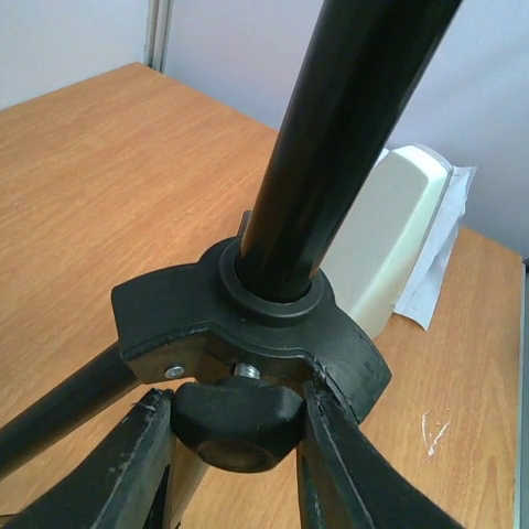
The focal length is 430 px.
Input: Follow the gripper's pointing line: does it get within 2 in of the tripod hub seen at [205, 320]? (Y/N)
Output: Y
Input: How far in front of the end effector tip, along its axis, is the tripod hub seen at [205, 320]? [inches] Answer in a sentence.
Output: Depth-wise, along the approach, the tripod hub seen at [205, 320] lies in front of the fingers by 0.4 in.
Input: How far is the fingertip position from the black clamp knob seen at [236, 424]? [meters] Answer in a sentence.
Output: The Euclidean distance from the gripper fingertips to the black clamp knob seen at [236, 424] is 0.014 m.
